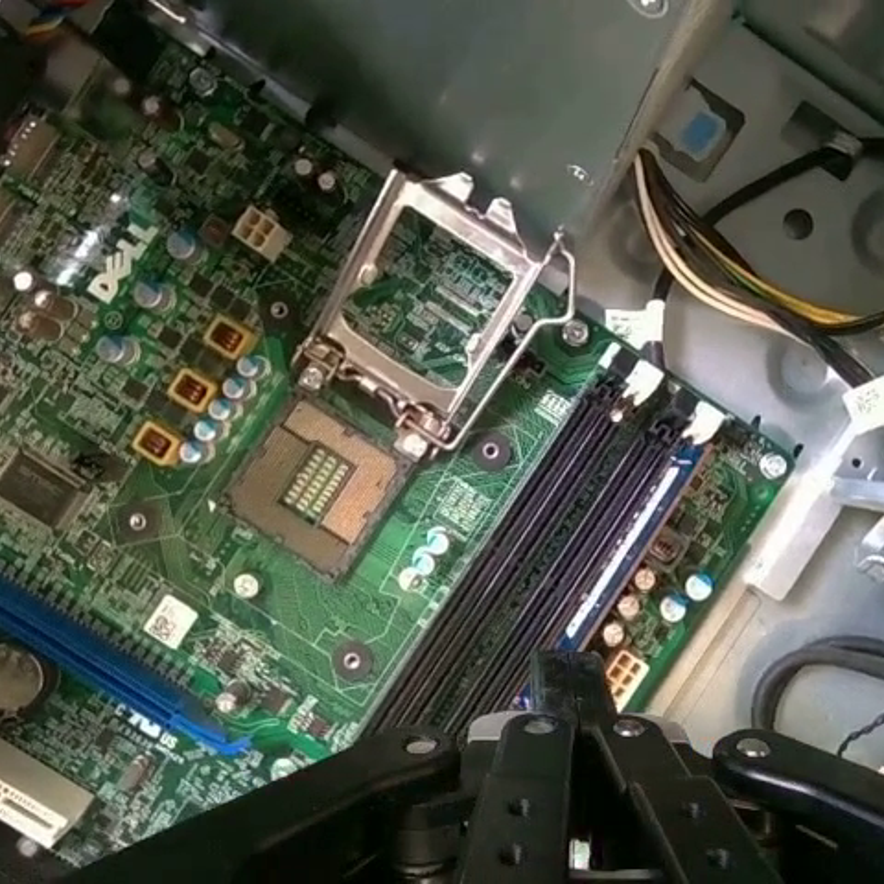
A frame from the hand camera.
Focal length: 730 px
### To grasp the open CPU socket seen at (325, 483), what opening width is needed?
~4.1 centimeters

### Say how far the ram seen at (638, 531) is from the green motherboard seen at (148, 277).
~15.8 centimeters

